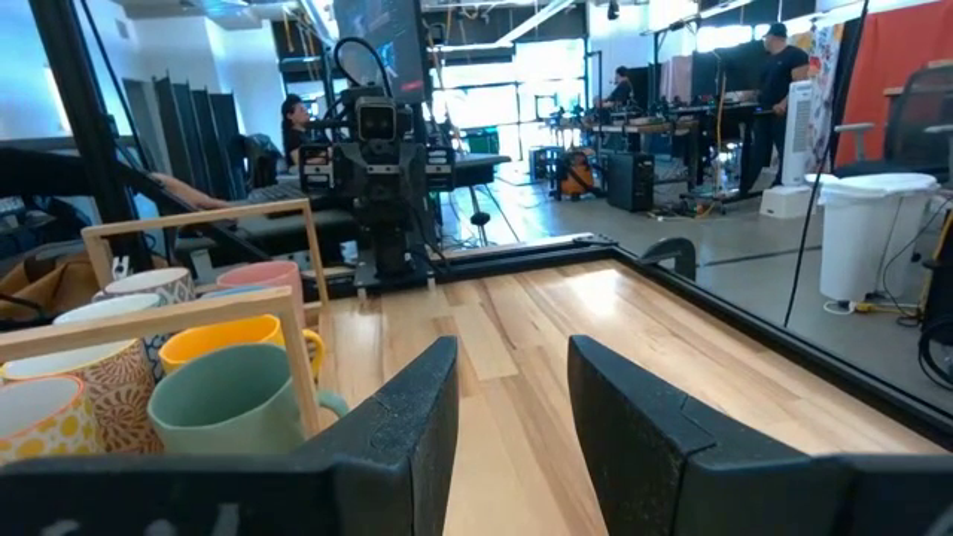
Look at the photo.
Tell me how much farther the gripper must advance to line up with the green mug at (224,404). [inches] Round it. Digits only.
8
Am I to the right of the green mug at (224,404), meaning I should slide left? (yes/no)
Yes.
